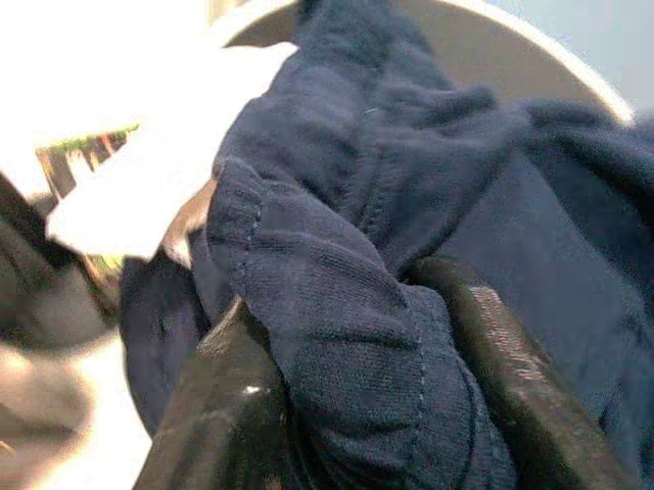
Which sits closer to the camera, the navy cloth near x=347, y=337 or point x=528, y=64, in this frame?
The navy cloth near x=347, y=337
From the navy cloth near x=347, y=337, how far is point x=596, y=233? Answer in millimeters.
About 103mm
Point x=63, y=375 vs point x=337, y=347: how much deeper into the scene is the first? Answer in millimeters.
About 563mm
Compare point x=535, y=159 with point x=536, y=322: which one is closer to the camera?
Point x=536, y=322
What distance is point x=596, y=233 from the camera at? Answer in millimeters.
About 123mm
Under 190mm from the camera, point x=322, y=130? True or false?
True
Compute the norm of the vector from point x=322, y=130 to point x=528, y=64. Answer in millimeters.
About 243mm
